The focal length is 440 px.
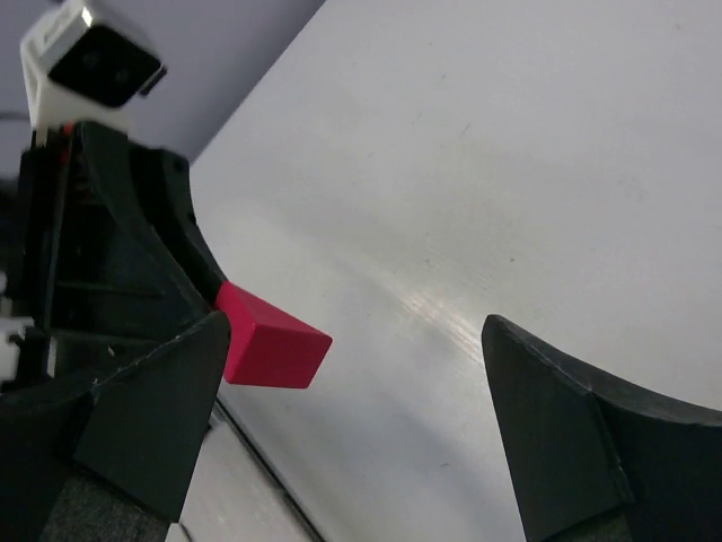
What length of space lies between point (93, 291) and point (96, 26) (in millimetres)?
121

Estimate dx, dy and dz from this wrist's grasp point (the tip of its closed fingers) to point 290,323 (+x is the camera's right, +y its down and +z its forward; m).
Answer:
(-0.029, 0.005, 0.042)

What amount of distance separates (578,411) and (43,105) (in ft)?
0.819

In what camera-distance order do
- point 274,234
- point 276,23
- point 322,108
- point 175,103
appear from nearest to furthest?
1. point 274,234
2. point 322,108
3. point 175,103
4. point 276,23

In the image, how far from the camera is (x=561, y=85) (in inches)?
17.17

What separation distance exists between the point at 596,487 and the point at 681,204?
0.350 meters

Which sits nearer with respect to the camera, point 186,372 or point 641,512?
point 641,512

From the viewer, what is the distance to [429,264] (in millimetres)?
421

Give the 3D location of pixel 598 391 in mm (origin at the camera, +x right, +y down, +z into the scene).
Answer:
(43, 23, 82)

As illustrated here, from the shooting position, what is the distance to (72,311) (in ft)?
0.659

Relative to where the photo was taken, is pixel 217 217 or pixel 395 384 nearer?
pixel 395 384

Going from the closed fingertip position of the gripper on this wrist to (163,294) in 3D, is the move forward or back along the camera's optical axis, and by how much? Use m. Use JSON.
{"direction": "forward", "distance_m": 0.046}

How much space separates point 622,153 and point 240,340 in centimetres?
36.1

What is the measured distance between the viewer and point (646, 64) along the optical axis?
405 mm

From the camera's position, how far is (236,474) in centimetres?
41.7

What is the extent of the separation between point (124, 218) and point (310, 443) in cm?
27.8

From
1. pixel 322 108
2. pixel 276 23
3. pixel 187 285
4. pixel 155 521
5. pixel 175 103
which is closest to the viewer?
pixel 155 521

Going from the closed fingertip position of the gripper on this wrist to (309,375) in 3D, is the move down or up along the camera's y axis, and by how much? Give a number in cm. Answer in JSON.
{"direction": "down", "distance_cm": 3.0}

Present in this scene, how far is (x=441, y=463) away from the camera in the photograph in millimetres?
346

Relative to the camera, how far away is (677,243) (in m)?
0.334

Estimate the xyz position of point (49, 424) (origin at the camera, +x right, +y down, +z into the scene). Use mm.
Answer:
(-50, 24, 68)

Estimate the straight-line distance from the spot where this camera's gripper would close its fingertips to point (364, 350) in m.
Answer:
0.271

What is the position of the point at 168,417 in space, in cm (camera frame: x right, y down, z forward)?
(-4.9, 3.6, 10.7)

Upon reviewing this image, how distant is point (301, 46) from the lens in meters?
0.665

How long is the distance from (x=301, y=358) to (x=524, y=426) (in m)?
0.110

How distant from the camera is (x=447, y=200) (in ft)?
1.447
